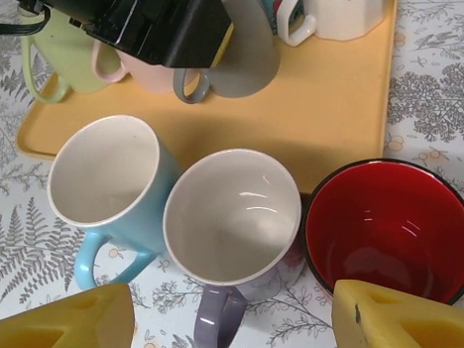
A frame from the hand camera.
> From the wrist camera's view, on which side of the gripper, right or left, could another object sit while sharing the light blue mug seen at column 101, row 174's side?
left
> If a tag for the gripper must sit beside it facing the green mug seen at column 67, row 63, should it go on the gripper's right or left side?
left
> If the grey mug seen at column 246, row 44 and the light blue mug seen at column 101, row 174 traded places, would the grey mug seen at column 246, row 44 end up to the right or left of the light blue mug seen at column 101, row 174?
left
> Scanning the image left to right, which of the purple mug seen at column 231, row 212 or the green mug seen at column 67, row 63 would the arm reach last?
the purple mug
